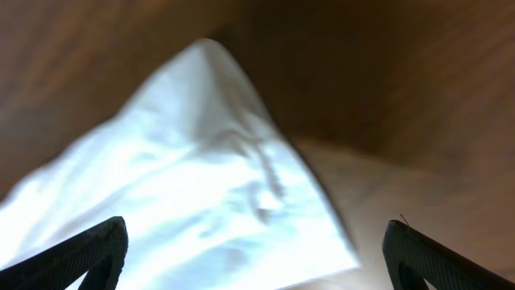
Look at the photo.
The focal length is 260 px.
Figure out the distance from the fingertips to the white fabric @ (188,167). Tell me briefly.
The white fabric @ (188,167) is 8.7 cm away.
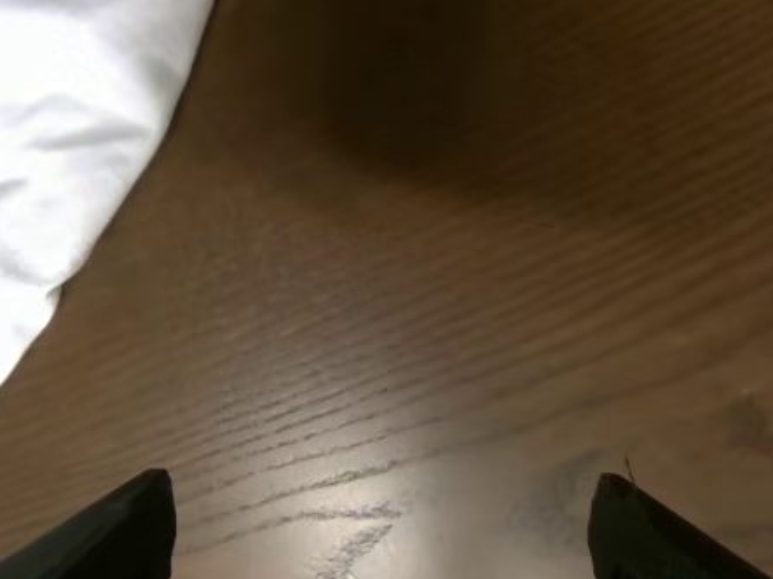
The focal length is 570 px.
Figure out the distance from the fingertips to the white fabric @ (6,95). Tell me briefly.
The white fabric @ (6,95) is 18.4 cm away.
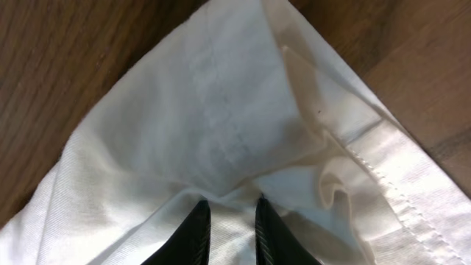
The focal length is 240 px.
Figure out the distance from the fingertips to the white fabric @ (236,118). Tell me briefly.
The white fabric @ (236,118) is 4.2 cm away.
